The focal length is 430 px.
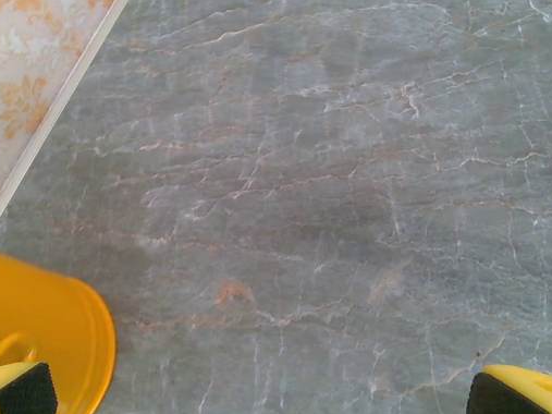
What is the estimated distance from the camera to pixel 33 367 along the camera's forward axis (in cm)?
8.2

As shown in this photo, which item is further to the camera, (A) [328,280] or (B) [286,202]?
(B) [286,202]

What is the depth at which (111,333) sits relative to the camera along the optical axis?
0.217 m

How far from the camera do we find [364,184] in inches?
8.78

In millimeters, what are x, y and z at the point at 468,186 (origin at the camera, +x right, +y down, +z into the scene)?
(93, -9, 211)

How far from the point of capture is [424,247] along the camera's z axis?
0.668ft

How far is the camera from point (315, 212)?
22.3 centimetres

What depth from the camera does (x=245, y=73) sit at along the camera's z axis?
0.889 feet

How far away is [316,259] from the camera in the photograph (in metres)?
0.212

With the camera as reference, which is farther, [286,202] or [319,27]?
[319,27]

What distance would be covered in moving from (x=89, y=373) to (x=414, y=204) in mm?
177

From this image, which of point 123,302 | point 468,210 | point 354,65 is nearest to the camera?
point 468,210

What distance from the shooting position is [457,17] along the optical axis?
25.1 cm

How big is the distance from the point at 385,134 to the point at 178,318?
14.6cm

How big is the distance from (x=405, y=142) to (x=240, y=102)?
0.100 m

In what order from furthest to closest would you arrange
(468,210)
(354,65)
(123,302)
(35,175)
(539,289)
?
(35,175)
(354,65)
(123,302)
(468,210)
(539,289)

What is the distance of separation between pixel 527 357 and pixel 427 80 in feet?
0.481

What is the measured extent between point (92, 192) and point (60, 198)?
0.023 m

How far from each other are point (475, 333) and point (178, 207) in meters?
0.162

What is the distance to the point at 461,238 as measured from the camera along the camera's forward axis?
0.202 metres

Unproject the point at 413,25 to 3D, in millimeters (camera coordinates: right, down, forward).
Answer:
(79, -105, 256)

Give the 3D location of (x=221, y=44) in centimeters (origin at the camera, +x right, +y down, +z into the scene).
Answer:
(-3.6, -10.7, 28.6)
